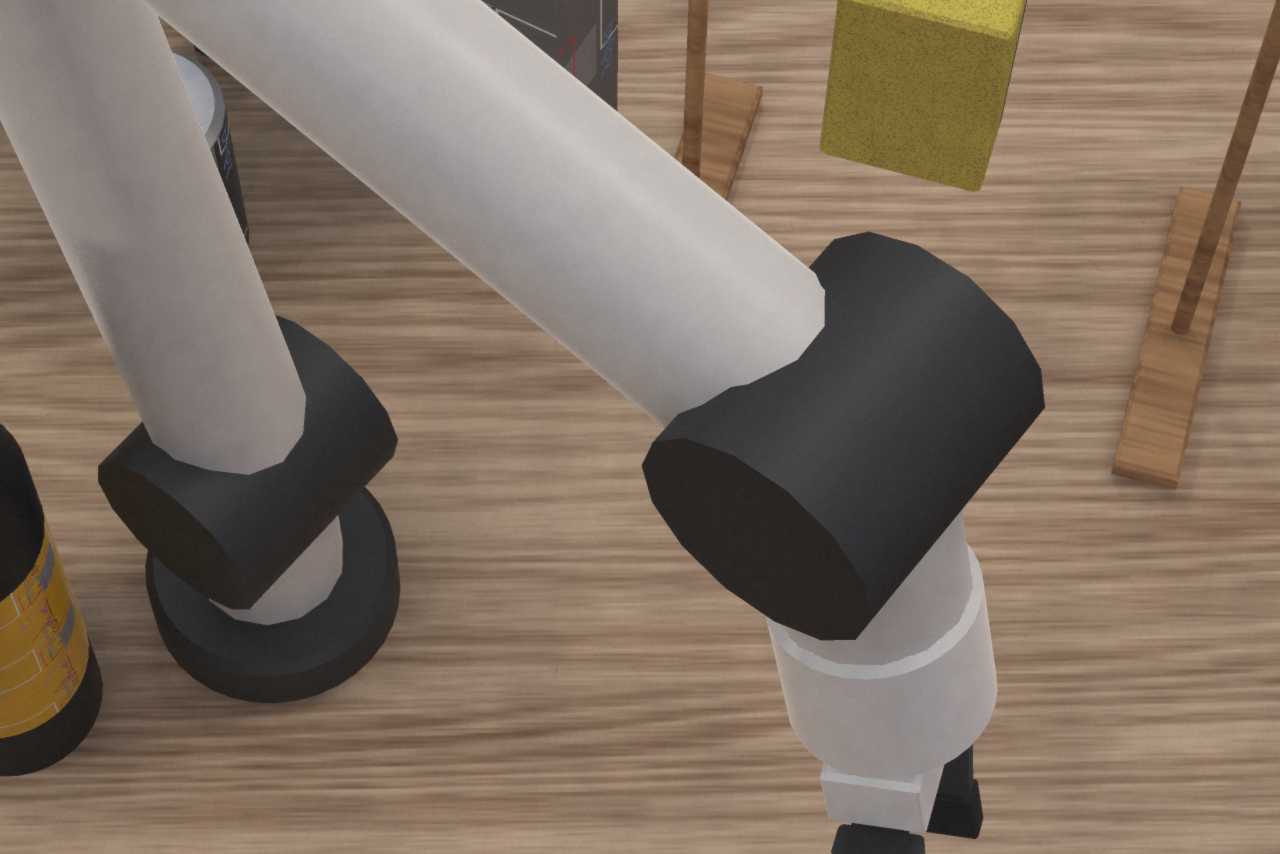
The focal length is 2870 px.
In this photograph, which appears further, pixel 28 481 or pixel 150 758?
pixel 150 758

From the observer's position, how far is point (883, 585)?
818 millimetres

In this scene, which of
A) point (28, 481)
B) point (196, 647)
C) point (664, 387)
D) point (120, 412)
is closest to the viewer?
point (664, 387)

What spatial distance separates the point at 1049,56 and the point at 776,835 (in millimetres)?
439

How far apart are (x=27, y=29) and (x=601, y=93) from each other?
1.479ft

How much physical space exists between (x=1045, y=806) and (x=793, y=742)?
11.1 centimetres

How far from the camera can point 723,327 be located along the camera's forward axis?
2.694 ft

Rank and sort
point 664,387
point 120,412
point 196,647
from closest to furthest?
point 664,387 → point 196,647 → point 120,412

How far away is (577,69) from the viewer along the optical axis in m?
1.292

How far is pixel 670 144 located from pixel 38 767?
16.87 inches

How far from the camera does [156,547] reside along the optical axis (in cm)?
117.5

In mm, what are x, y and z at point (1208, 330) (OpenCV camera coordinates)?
(264, -45, 1333)

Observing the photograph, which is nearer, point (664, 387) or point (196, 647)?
point (664, 387)

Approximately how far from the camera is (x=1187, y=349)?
1327mm

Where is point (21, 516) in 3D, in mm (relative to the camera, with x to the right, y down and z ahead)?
(-233, 34, 1081)

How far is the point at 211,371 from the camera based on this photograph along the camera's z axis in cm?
107.3

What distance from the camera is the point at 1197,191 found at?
1.372 metres

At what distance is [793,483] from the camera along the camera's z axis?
0.798m

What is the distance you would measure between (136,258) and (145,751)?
296 millimetres

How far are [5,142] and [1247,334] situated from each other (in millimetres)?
603

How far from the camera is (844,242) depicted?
0.857m

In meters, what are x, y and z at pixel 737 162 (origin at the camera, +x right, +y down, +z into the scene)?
(0.047, -0.127, 1.380)

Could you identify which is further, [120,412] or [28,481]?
[120,412]
